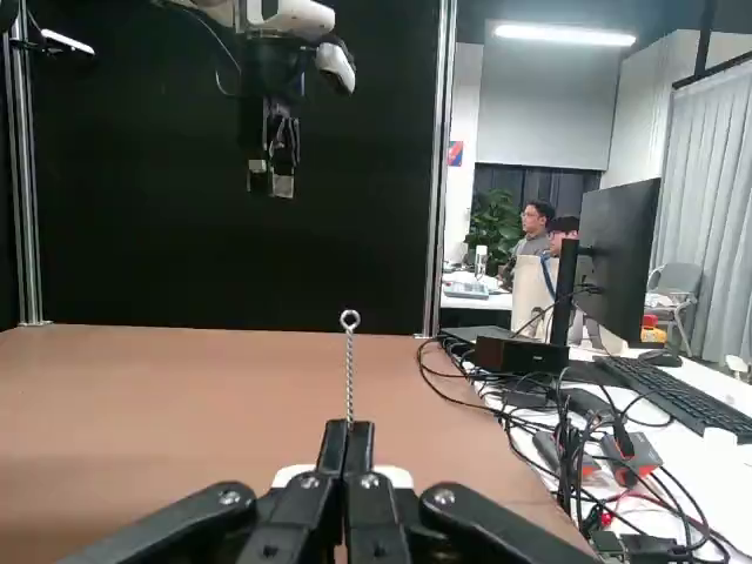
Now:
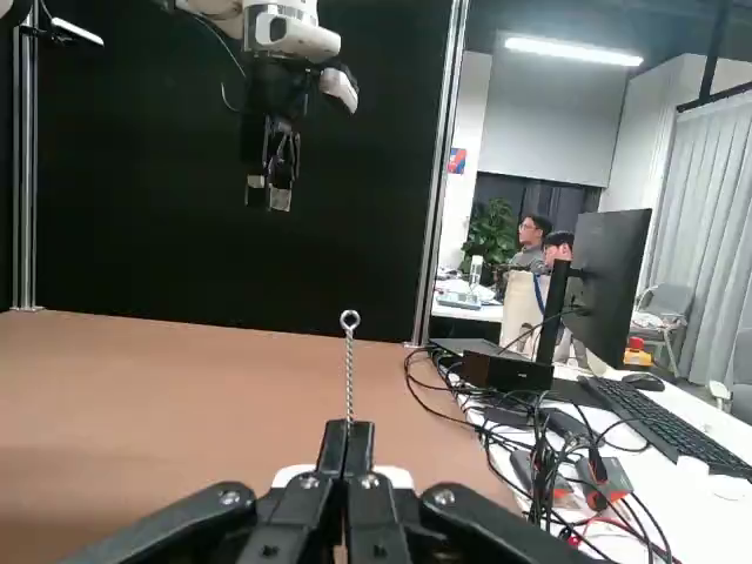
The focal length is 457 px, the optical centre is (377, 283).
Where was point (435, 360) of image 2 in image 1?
[447, 349]
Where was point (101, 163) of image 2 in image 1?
[100, 173]
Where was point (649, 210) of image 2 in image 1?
[658, 181]
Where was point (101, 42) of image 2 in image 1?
[92, 52]
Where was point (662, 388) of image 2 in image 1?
[680, 363]
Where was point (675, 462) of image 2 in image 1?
[700, 434]
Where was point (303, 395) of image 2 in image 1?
[317, 390]
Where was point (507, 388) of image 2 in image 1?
[523, 371]
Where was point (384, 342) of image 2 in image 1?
[394, 335]
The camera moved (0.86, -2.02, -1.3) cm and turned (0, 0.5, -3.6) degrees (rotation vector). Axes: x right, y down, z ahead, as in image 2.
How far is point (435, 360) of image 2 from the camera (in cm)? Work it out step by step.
Same point in image 1: (447, 349)
Lens distortion: small
Corrected for the turn = (447, 349) rotated by (0, -0.5, 3.6) degrees = (439, 353)
Shift in y = 353 - 360 = -7 px, too small to triangulate
Depth ≈ 123.6 cm
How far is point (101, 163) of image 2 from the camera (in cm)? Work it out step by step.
Same point in image 1: (100, 173)
Lens distortion: small
Corrected for the turn = (100, 173) rotated by (0, -0.5, 3.6) degrees = (102, 155)
Shift in y = 155 - 163 = -8 px, too small to triangulate
Depth ≈ 126.6 cm
